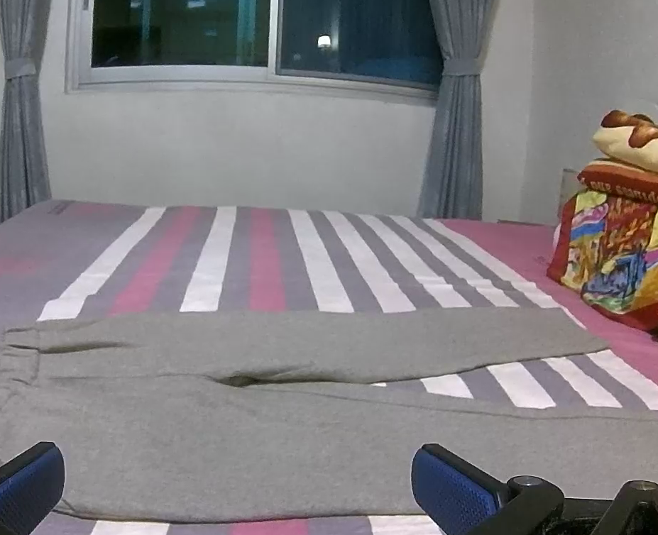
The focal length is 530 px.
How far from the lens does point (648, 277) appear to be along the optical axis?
34.46 inches

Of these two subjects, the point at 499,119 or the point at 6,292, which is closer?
the point at 6,292

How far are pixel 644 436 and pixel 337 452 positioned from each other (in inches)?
14.72

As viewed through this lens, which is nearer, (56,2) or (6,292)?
(6,292)

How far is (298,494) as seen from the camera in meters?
0.393

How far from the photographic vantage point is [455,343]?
0.723m

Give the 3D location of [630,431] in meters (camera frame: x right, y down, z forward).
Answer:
(0.362, 0.177, 0.531)

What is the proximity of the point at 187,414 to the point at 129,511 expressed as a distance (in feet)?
0.465

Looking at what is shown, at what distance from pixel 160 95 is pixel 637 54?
74.68 inches

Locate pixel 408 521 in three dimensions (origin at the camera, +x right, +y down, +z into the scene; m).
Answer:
(0.068, 0.194, 0.378)

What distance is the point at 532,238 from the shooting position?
1513 mm

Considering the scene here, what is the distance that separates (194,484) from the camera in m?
0.383

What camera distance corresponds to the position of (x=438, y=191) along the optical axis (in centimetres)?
230.0

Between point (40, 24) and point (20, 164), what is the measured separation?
61.8 centimetres

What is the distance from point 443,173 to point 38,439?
6.923ft

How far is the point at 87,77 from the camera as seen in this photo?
6.639 feet

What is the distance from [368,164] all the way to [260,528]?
2085mm

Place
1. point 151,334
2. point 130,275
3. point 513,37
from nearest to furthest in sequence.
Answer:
1. point 151,334
2. point 130,275
3. point 513,37

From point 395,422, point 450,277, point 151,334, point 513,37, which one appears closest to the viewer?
point 395,422

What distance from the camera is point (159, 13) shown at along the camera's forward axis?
80.59 inches

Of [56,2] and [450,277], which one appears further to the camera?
[56,2]

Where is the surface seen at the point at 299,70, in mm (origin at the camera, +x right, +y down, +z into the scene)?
(-106, -864, 2223)

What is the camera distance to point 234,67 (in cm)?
215.2
